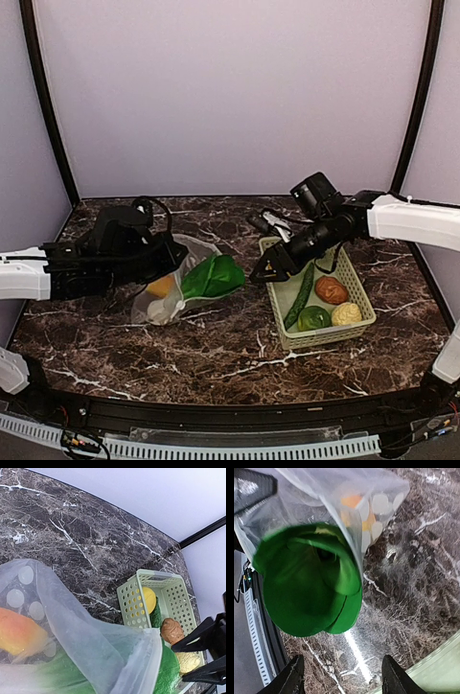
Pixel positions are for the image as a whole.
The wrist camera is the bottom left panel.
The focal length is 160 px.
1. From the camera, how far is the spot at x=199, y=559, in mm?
That's 749 mm.
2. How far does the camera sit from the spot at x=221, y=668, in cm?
The spot at x=221, y=668 sits about 15.1 cm away.
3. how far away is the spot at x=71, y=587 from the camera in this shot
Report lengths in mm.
It's 317 mm away.
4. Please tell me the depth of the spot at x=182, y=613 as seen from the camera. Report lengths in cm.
Depth: 44.2 cm.
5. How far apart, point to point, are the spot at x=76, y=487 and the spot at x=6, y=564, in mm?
I'd say 369 mm.
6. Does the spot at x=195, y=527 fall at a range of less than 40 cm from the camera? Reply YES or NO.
NO.
